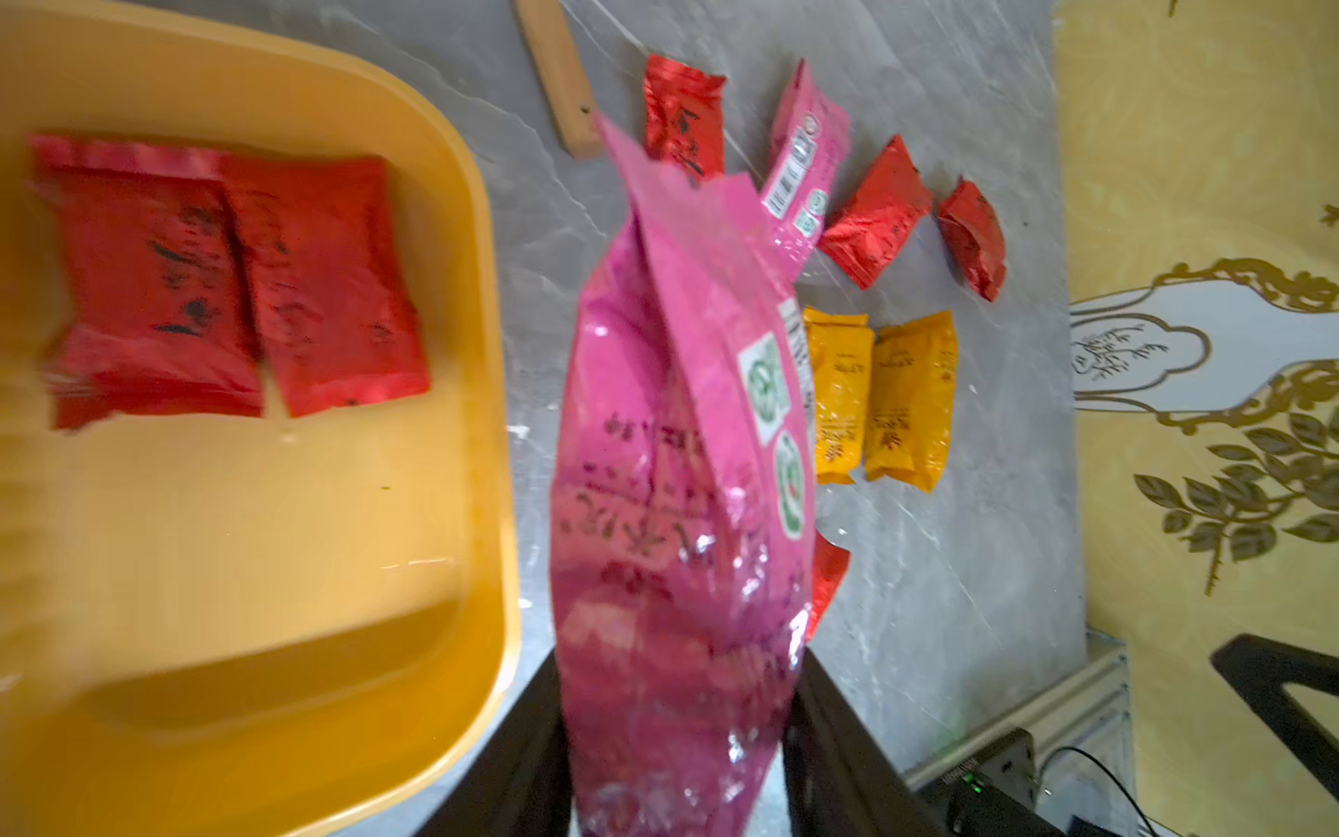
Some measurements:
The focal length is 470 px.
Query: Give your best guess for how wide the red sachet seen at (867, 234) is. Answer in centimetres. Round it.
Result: Maybe 5 centimetres.
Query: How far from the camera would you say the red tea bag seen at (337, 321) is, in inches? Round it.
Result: Roughly 7 inches.
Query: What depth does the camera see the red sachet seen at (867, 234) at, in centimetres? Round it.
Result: I'd say 34 centimetres.
